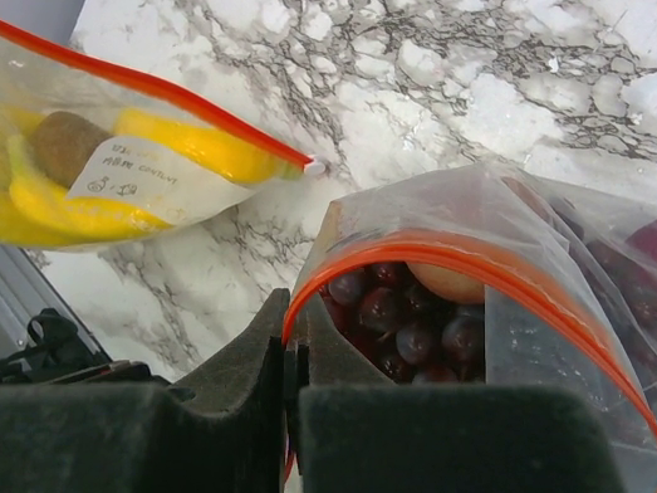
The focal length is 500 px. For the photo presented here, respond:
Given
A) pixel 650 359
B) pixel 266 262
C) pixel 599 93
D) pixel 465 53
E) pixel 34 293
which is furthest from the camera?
pixel 34 293

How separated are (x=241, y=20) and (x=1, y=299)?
43.6 centimetres

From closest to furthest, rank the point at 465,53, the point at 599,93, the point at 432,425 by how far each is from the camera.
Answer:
the point at 432,425 < the point at 599,93 < the point at 465,53

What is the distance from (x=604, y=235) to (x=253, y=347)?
23.6 cm

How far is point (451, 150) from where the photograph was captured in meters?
0.320

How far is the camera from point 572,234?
0.867 ft

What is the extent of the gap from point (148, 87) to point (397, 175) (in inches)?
6.60

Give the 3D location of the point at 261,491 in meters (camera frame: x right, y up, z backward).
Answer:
(-0.009, -0.032, -0.065)

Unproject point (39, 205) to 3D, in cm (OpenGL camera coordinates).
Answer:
(-19.0, 2.7, -31.8)

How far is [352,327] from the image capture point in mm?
240

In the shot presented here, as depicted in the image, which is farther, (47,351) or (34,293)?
(34,293)

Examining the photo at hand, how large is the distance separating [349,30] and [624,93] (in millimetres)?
185

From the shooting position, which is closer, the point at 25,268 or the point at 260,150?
the point at 260,150

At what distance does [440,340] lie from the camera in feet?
0.730

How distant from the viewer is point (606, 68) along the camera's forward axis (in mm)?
278

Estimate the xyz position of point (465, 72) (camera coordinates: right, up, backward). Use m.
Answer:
(0.088, 0.112, -0.316)

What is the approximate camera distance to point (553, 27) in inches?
11.49

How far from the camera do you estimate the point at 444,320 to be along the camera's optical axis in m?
0.227

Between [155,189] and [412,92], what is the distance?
0.595ft

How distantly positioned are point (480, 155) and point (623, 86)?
0.084 metres

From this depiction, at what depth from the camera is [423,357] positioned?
220 mm

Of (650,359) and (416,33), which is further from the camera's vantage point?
(416,33)

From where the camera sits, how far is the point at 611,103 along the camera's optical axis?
277 millimetres
